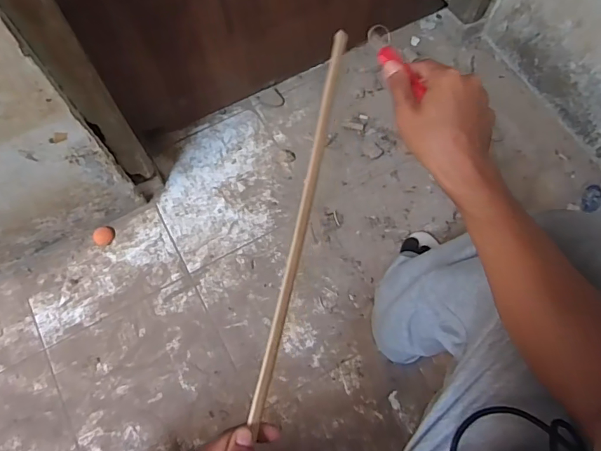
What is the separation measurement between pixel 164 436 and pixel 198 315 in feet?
0.719

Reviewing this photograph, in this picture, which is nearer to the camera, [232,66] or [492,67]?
[232,66]

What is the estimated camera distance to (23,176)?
0.715 metres

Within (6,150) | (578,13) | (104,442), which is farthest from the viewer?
(578,13)

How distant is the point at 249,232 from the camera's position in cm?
94.2

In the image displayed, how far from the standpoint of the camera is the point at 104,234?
0.938 meters

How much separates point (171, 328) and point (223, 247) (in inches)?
7.40

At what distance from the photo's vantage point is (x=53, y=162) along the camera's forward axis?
2.379ft

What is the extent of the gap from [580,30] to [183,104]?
80.8 cm

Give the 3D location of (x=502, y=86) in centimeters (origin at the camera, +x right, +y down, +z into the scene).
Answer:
(49.0, -33.8, 109.3)

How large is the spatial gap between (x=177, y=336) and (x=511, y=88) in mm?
944

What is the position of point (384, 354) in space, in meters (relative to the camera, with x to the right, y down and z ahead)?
(0.156, 0.239, 0.835)

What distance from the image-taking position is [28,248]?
884mm

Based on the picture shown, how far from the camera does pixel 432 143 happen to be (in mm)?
416

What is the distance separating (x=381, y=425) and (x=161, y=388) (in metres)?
0.407

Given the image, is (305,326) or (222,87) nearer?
(305,326)

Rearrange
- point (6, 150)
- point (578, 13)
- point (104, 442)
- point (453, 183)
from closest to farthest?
point (453, 183), point (6, 150), point (104, 442), point (578, 13)

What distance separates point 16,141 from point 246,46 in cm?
47.6

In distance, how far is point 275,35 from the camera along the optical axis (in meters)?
0.942

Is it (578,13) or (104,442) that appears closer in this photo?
(104,442)

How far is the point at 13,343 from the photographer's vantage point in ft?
2.834

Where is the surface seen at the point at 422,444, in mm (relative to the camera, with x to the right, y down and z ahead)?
(121, 217, 447)

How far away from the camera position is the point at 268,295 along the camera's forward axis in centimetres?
89.0
